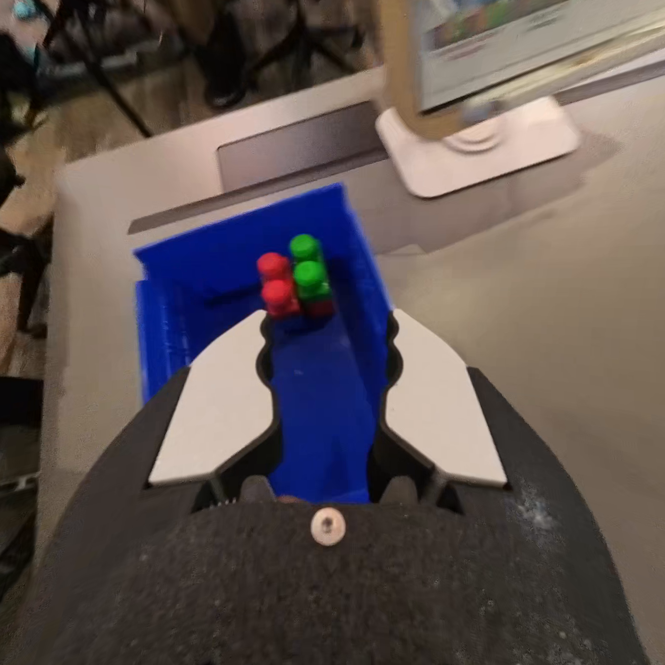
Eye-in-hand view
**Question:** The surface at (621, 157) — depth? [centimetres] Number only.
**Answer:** 34.8

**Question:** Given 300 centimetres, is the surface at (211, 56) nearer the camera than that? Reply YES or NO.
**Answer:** YES

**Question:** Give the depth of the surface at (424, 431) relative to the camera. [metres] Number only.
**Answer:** 0.070

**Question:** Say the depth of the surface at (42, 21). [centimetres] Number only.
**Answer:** 194.7

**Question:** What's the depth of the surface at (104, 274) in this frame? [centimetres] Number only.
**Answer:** 39.0

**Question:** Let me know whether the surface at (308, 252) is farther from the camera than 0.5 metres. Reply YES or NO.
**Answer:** NO

